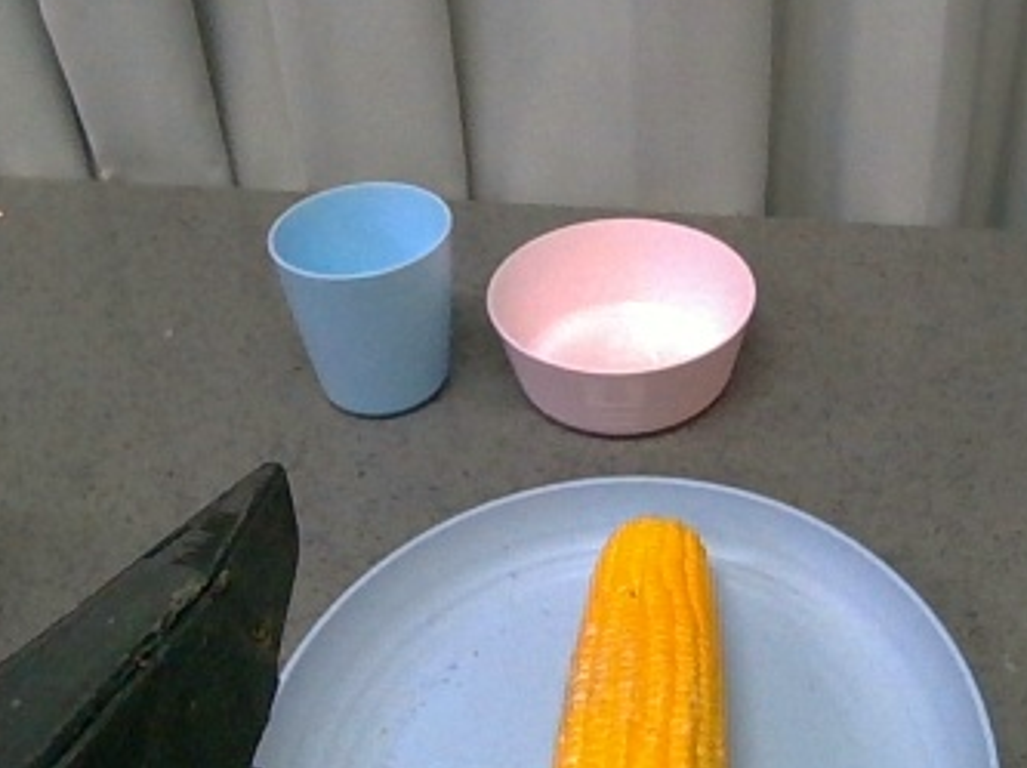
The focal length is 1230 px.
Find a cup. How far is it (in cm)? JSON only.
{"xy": [343, 288], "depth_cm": 50.3}
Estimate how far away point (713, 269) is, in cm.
59.4
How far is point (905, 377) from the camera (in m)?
0.574
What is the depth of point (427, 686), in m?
0.413
